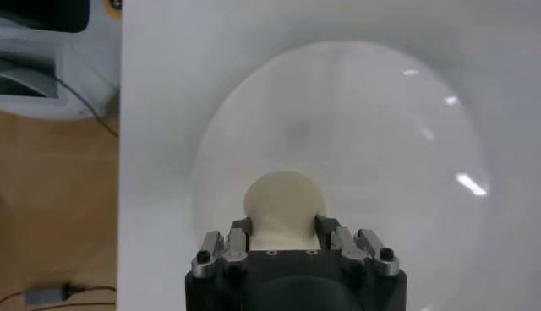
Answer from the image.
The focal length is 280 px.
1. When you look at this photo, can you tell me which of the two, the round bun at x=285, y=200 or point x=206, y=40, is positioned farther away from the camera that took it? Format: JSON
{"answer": "point x=206, y=40"}
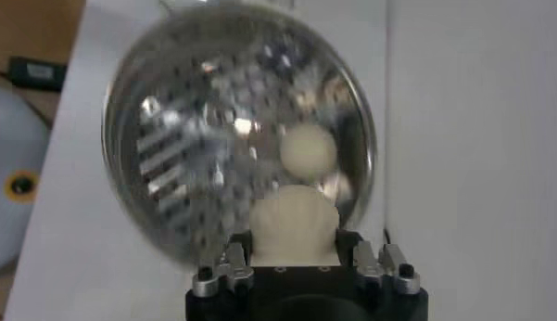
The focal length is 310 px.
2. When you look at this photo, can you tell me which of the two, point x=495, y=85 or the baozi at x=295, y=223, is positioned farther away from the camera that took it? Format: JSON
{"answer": "point x=495, y=85"}
